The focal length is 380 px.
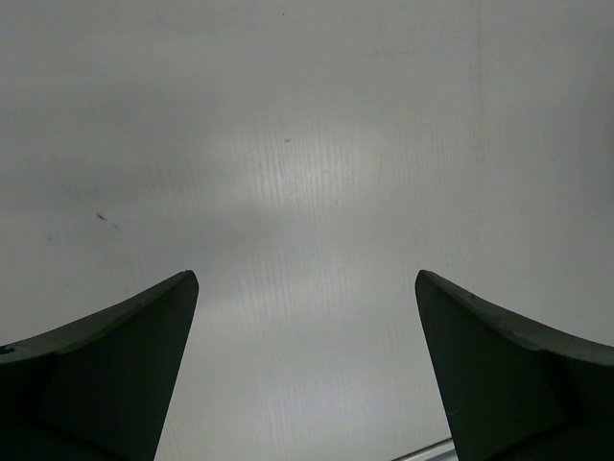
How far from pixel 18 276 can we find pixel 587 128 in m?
0.471

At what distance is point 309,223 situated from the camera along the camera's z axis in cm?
28.1

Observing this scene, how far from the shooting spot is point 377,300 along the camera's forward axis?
0.312 meters

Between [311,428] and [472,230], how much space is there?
22.0cm

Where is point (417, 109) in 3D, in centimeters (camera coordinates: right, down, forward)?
(8.4, -9.8, 29.0)

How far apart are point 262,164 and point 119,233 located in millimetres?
105

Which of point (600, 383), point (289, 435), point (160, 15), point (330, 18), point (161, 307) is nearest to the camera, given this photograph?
point (600, 383)

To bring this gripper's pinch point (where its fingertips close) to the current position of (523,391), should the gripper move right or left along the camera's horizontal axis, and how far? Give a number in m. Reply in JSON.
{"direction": "right", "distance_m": 0.045}

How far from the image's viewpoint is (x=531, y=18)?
0.305 metres

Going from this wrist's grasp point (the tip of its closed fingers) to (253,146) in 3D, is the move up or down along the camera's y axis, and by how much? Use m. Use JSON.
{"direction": "up", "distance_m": 0.079}

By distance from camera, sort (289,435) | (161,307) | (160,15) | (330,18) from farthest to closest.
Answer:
(289,435)
(330,18)
(160,15)
(161,307)

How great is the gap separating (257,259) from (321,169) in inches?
3.19

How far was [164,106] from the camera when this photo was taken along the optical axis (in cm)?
23.8

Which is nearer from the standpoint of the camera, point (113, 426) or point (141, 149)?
point (113, 426)

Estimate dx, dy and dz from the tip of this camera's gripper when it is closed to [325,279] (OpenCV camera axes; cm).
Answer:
(1.5, 1.6, 14.5)

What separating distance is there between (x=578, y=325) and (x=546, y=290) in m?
0.070

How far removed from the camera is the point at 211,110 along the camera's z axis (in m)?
0.247

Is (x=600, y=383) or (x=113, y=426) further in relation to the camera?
(x=113, y=426)

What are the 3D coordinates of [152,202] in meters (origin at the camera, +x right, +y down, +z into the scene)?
(-0.103, -0.023, 0.247)

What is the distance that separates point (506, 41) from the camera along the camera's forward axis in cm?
30.2

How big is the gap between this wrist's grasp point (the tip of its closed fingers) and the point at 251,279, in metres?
0.134

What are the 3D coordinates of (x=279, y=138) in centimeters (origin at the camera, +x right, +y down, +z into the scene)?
(-2.0, -6.8, 26.3)

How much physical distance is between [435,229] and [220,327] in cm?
19.0

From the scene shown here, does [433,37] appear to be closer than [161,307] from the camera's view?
No

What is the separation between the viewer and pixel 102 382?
84mm

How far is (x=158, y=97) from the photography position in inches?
9.29

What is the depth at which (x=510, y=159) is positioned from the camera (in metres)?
0.325
